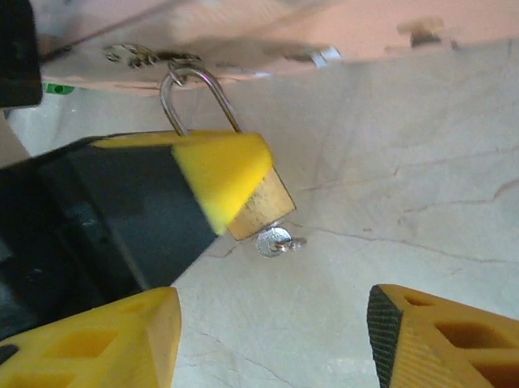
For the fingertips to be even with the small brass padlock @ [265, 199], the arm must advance 58 millimeters.
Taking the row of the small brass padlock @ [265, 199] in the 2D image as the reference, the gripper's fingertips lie below it.
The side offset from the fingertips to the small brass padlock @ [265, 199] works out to 3 millimeters left.
